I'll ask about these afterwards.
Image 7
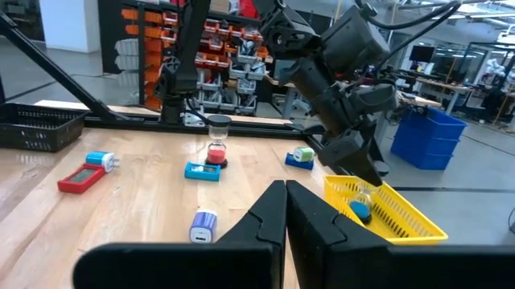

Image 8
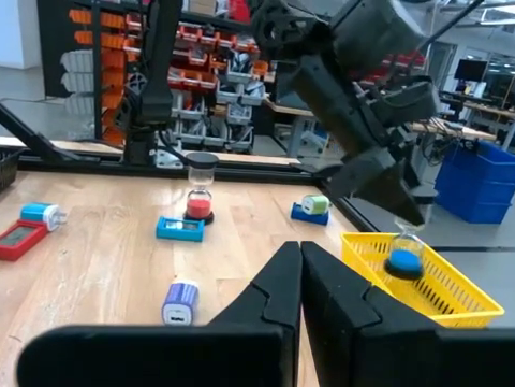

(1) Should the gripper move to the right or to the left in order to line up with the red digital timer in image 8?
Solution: left
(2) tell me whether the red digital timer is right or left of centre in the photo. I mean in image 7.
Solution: left
